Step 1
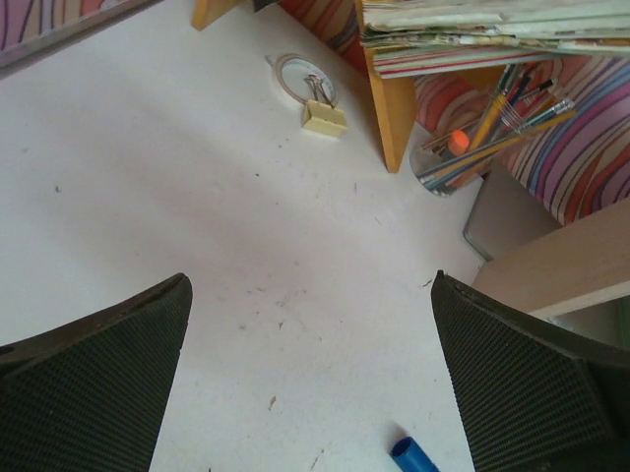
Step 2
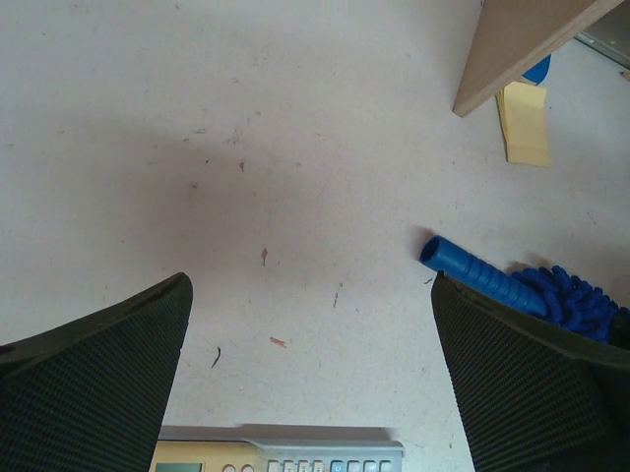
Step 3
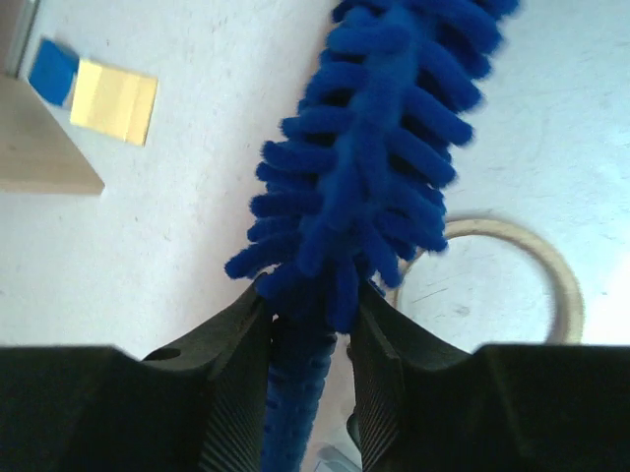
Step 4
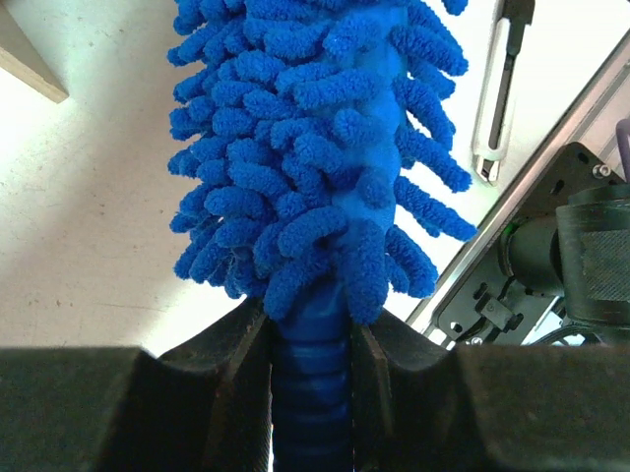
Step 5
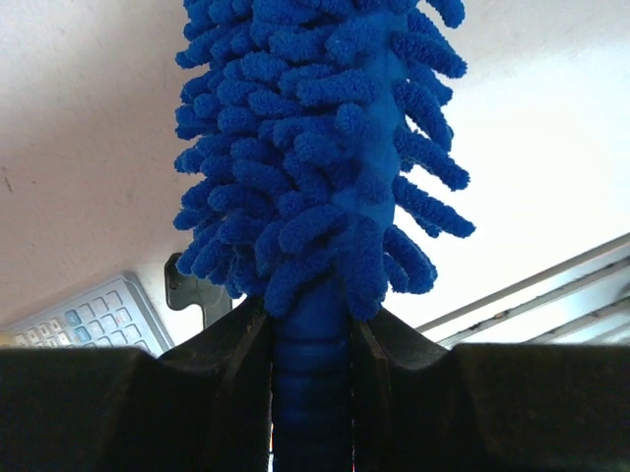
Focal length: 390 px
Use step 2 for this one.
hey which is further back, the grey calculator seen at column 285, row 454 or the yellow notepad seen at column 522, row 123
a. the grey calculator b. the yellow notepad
b
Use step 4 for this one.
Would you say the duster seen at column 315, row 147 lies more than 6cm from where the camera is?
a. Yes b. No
a
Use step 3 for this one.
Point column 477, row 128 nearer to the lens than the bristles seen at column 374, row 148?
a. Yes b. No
b
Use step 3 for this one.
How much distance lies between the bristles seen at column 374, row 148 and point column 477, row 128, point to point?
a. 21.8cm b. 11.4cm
b
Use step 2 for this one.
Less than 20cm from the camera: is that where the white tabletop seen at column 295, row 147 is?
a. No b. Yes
a
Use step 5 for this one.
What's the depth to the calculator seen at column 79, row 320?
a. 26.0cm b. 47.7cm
a
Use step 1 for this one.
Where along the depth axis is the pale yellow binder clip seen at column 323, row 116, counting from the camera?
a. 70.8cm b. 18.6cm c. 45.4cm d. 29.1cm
c
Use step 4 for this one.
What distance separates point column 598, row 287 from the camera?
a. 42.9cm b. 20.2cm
b
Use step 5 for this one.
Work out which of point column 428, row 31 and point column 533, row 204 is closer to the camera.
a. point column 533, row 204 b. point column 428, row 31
b
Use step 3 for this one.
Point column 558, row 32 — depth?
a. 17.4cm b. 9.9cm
a
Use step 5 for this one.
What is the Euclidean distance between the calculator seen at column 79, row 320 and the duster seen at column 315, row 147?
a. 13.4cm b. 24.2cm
b
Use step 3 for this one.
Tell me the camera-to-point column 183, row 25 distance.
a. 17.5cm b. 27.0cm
b
